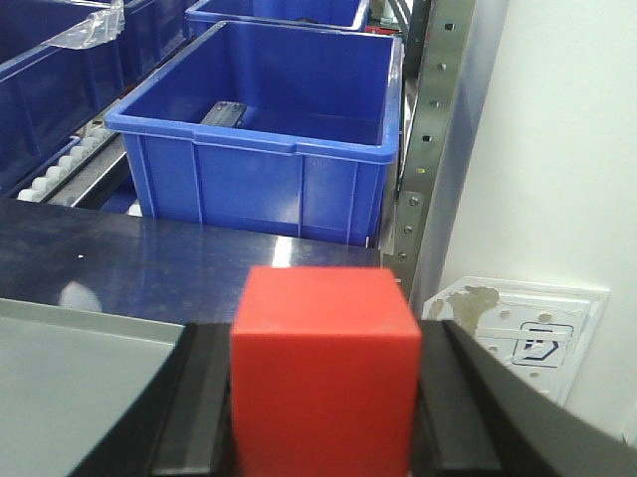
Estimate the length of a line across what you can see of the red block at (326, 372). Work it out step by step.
Actual span: about 3.2 cm
Edge pixels: (232, 372), (416, 372)
Span in pixels = 416 - 232 = 184 px
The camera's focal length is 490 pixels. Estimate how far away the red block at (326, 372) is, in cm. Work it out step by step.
Depth = focal length * actual span / span in pixels = 490 * 3.2 / 184 = 8.5 cm
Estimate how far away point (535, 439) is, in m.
0.067
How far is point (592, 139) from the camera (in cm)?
74.9
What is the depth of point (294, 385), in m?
0.085
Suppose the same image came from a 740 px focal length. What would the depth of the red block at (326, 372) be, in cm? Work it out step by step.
Depth = focal length * actual span / span in pixels = 740 * 3.2 / 184 = 12.9 cm
